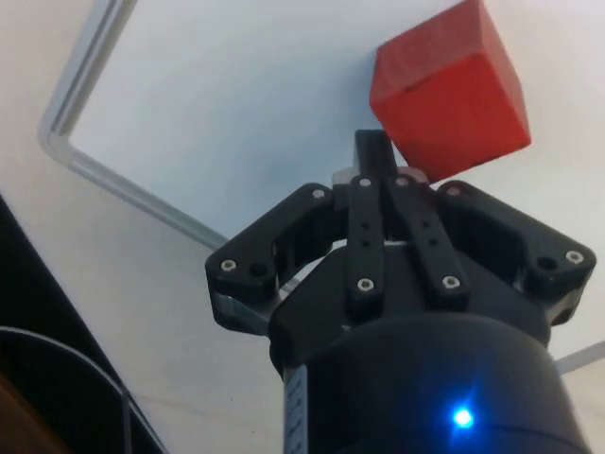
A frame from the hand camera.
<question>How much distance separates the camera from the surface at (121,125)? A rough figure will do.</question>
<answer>0.34m.</answer>
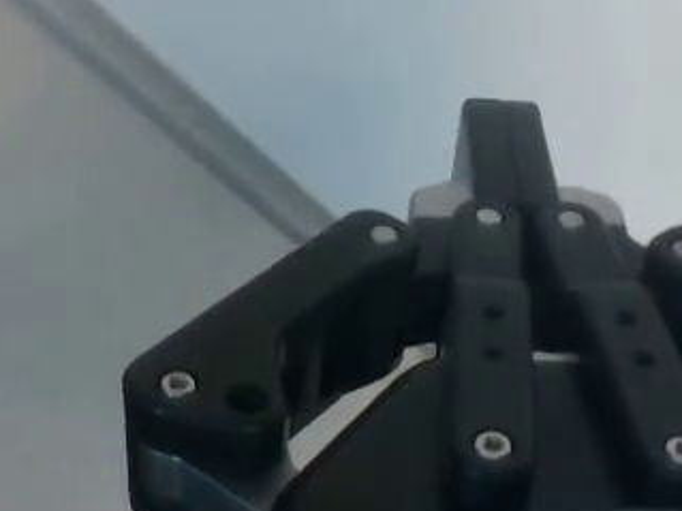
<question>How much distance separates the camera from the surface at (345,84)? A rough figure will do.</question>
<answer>0.37m.</answer>
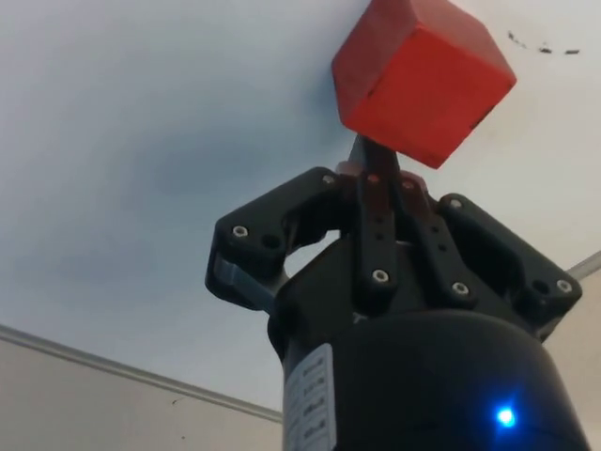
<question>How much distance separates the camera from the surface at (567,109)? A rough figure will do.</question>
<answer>0.31m.</answer>
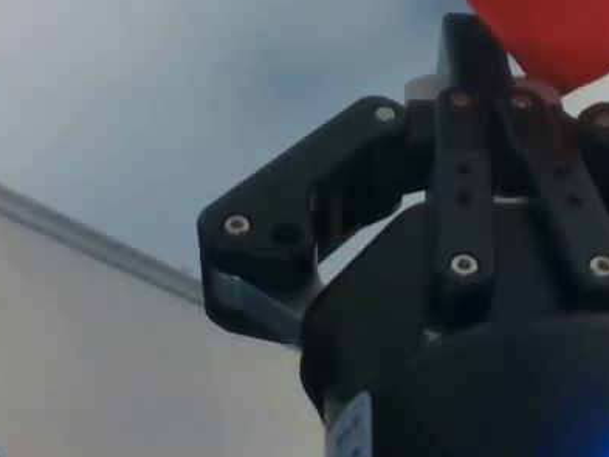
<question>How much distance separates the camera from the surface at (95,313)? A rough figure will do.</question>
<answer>0.46m.</answer>
